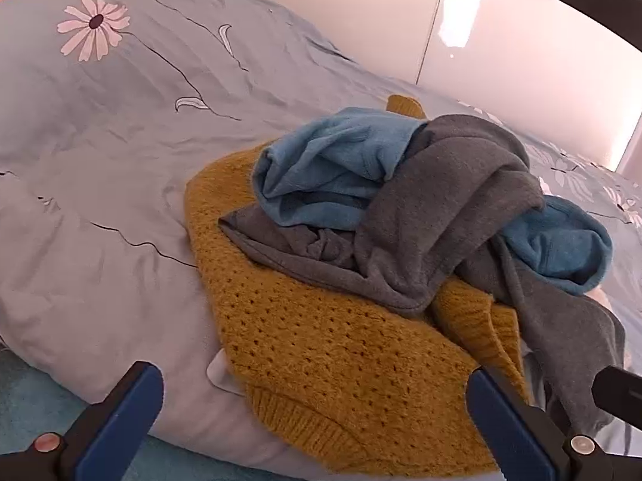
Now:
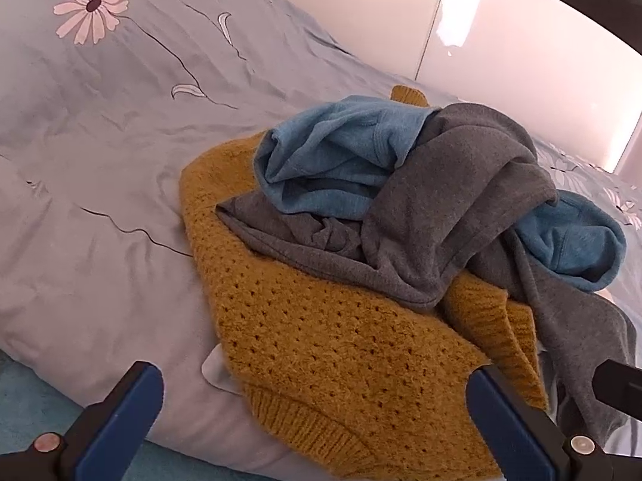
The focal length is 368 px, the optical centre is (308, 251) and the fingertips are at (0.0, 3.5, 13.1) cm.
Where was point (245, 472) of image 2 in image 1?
[248, 467]
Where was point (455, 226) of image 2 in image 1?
[441, 235]
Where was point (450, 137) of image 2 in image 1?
[436, 149]
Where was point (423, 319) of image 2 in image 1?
[410, 324]
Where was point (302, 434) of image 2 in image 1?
[297, 430]
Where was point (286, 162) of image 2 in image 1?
[282, 179]
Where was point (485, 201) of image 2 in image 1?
[472, 209]
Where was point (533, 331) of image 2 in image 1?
[516, 333]
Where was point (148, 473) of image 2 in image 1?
[157, 468]
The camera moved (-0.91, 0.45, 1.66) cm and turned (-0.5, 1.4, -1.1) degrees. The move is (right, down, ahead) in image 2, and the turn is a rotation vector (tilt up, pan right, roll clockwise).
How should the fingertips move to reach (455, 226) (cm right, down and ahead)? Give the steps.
Match in image 1: (441, 235)
Lens distortion: small
Without the rotation = (441, 235) rotated by (0.5, -1.4, 1.1) degrees = (431, 234)
Disparity in x = 431 - 455 = -24 px
Pixels from centre = 431 - 308 = 123 px
Depth = (focal length * move right - pixels from centre * move ahead) / disparity = (368 * (-0.91) - 123 * 1.66) / (-24) = (-334.88 - 204.18) / (-24) = -539.06 / (-24) = 22.5 cm
Right of the camera ~ 9.5 cm
Down from the camera ~ -1.7 cm
Offset = (right, down, depth) - fingertips = (9.5, -1.7, 22.5) - (0.0, 3.5, 13.1) = (9.5, -5.2, 9.4) cm
Would closing now pinch that exact spot? no
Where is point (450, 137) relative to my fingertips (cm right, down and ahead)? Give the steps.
Match in image 1: (436, 149)
Lens distortion: too large to triangulate
Depth ~ 22.4 cm
Right of the camera ~ 9.4 cm
Down from the camera ~ -7.6 cm
Offset = (right, down, depth) - fingertips = (9.4, -7.6, 22.4) - (0.0, 3.5, 13.1) = (9.4, -11.1, 9.3) cm
Would closing now pinch that exact spot? no
